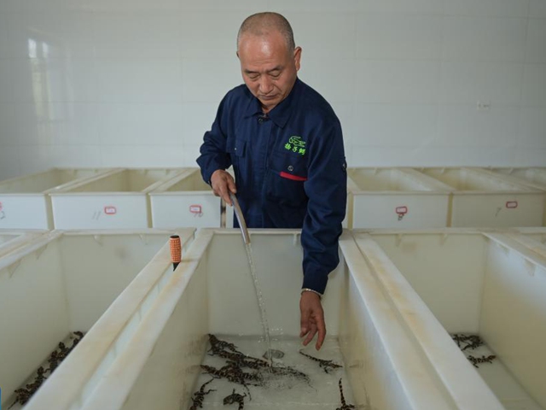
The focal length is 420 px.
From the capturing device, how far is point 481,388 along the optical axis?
21.4 inches

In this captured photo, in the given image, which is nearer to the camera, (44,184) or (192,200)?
(192,200)

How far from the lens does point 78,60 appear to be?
2.71 meters

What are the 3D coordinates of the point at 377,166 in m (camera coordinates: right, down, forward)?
(0.69, -0.25, 2.75)

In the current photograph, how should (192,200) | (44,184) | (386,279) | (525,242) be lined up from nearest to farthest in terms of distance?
(386,279) < (525,242) < (192,200) < (44,184)

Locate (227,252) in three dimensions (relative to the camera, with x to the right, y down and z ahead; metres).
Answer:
(-0.13, 0.14, 1.21)

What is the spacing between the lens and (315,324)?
1.08m

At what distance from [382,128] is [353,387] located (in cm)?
208

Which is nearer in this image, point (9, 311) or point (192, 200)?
point (9, 311)

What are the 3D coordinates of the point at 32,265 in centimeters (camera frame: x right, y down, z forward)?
(-63, 16, 110)

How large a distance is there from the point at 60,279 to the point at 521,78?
9.45 ft

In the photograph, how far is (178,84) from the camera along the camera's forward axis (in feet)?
8.94

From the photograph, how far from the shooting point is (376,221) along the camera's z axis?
6.29 ft

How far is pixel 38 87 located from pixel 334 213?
2.49m

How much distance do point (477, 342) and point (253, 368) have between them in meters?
0.67

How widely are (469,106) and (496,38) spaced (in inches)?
17.7

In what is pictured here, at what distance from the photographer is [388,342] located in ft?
2.20

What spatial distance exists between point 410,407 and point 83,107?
2790 mm

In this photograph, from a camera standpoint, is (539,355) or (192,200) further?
(192,200)

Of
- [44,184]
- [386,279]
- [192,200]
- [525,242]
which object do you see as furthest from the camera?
[44,184]

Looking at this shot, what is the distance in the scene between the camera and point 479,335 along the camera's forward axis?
1.28m

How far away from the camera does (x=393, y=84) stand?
270cm

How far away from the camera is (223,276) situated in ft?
3.98
